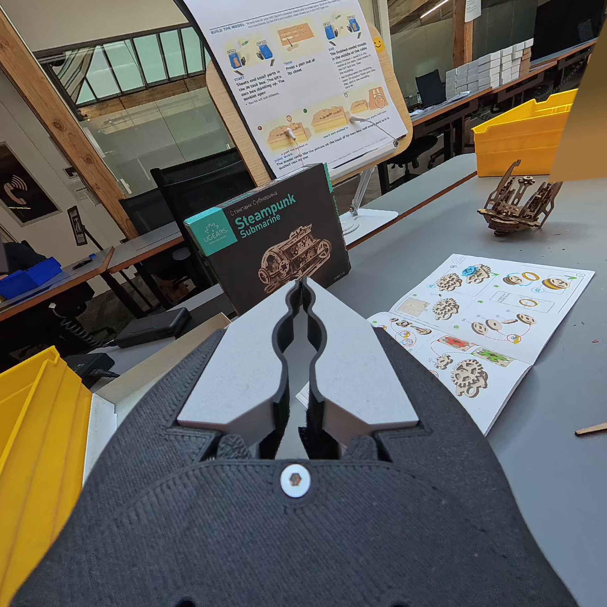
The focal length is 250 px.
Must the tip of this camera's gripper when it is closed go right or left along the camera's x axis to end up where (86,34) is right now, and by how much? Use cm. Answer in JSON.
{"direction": "left", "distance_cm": 224.8}

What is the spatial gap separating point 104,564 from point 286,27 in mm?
600

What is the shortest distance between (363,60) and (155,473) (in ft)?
2.053

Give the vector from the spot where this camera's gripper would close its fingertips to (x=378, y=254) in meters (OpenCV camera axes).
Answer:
(0.132, -0.073, 0.295)

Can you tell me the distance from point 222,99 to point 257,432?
0.476 meters

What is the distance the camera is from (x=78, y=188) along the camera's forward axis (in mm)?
3407

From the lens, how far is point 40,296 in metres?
1.257

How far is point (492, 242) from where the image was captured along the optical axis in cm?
36.7

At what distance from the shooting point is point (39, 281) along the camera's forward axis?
1485mm

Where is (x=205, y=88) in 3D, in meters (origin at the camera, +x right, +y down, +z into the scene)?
(-1.360, -2.963, 3.518)

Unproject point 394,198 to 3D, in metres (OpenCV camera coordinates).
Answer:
(0.234, -0.271, 0.659)

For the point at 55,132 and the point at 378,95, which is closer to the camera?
the point at 378,95

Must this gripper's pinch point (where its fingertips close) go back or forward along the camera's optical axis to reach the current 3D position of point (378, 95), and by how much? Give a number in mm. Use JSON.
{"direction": "forward", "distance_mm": 313}

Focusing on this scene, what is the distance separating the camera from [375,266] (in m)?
0.414

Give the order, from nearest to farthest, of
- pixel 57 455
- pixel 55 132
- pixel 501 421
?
1. pixel 501 421
2. pixel 57 455
3. pixel 55 132

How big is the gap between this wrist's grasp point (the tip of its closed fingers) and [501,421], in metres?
0.178

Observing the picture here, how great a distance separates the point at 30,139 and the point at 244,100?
4475 mm

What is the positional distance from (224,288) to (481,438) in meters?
0.296

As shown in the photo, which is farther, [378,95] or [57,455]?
[378,95]

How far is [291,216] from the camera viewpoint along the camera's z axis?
0.332 m

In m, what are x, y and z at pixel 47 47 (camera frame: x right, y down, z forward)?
(-2.556, -2.556, 2.540)

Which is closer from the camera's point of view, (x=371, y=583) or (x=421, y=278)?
(x=371, y=583)

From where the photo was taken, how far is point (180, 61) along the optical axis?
10.862 ft

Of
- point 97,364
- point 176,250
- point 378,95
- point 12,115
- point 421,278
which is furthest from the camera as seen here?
point 12,115

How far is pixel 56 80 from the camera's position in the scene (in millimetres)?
2845

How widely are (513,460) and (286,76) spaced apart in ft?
1.799

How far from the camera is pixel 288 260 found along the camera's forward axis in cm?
35.2
